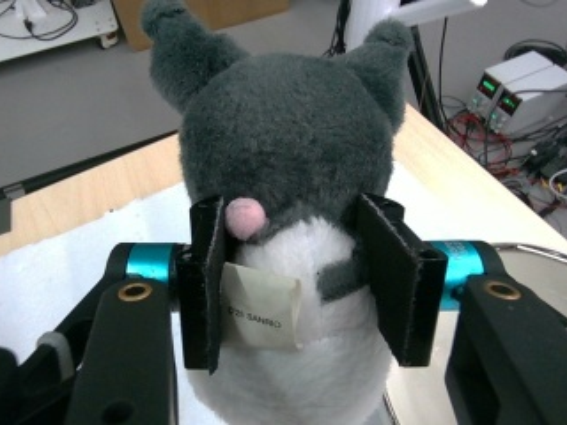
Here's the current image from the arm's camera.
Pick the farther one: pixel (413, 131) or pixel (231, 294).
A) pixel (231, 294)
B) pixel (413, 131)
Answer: B) pixel (413, 131)
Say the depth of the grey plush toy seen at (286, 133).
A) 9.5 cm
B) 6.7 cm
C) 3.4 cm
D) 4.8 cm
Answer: A) 9.5 cm
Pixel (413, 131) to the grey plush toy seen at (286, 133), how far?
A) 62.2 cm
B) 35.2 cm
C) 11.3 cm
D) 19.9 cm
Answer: B) 35.2 cm
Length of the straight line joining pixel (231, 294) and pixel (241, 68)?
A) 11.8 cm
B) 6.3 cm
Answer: B) 6.3 cm
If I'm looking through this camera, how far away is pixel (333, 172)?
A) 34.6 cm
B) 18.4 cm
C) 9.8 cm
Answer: C) 9.8 cm
